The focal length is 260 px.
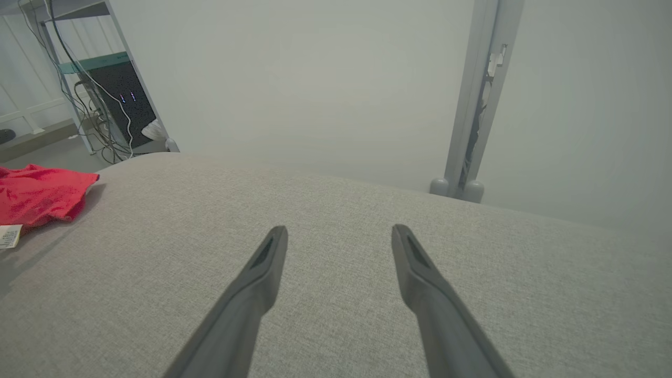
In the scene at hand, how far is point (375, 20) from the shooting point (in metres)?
0.471

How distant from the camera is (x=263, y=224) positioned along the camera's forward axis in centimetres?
28.6

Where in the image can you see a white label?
(8,237)

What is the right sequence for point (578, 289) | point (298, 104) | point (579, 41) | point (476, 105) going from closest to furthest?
point (578, 289), point (579, 41), point (476, 105), point (298, 104)

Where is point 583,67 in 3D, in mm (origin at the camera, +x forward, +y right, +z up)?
(384, 390, 224)

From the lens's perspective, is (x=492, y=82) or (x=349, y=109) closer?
(x=492, y=82)

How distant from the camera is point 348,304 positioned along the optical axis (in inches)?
7.76

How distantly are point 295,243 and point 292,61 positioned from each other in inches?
19.79

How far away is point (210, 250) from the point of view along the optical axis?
256 millimetres

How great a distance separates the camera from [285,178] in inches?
15.49

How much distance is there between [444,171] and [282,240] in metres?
0.563

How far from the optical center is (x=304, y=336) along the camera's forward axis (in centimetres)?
17.9

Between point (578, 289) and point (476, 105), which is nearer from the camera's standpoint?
point (578, 289)

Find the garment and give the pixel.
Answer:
(37,196)

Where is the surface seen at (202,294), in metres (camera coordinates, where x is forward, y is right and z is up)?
(0.214, -0.110, -0.070)

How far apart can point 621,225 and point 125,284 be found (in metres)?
0.787

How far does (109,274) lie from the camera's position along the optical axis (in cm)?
24.0

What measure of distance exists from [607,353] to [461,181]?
0.474 meters

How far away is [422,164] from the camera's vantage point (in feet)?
1.945
